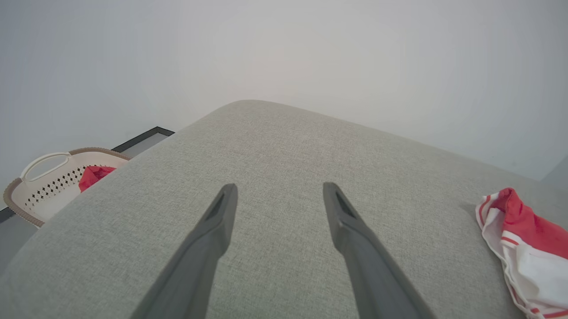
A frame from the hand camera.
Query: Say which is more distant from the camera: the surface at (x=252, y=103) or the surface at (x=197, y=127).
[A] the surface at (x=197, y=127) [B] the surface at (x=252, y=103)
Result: B
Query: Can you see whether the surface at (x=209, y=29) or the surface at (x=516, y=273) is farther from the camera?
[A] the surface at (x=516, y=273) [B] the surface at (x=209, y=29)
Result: B
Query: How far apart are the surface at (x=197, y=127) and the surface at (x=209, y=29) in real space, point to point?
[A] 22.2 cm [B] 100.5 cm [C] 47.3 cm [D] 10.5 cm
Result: C
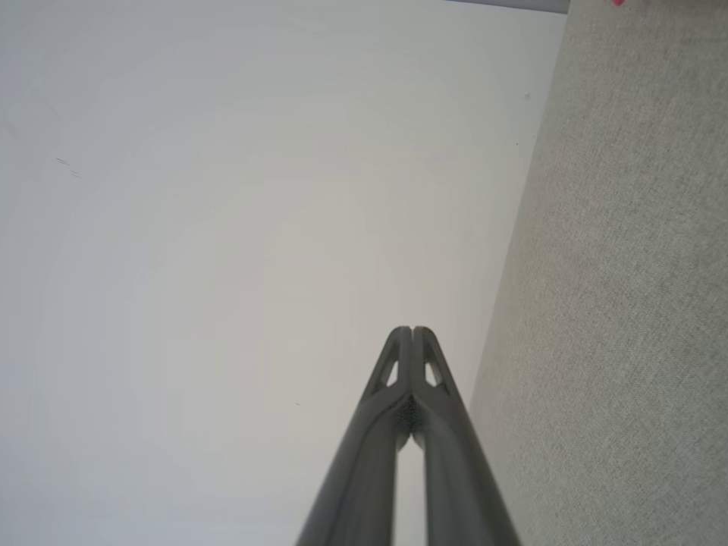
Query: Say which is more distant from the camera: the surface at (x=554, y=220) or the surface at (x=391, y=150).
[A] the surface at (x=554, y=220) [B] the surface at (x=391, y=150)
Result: B
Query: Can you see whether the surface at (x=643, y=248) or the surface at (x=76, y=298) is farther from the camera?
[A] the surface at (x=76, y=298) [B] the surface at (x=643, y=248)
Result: A
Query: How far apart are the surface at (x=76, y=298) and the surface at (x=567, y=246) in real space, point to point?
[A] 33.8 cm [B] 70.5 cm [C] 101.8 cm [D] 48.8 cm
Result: B
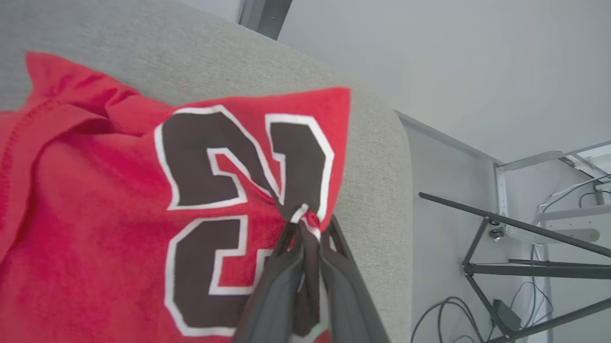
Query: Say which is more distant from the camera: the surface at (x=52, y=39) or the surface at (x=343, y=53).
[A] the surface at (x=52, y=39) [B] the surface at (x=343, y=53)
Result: B
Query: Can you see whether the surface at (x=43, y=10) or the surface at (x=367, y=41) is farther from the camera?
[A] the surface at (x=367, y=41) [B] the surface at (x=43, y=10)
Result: A
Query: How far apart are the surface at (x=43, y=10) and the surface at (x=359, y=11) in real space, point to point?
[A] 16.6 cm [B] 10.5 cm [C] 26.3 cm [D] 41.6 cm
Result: D
